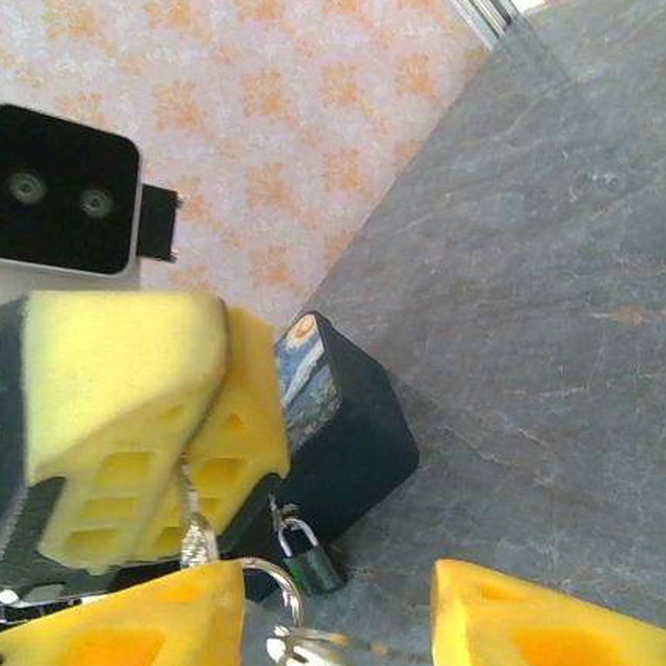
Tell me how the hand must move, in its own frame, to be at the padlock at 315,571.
left 1.4cm; down 21.2cm; forward 21.5cm
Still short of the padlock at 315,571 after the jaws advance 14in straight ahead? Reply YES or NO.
NO
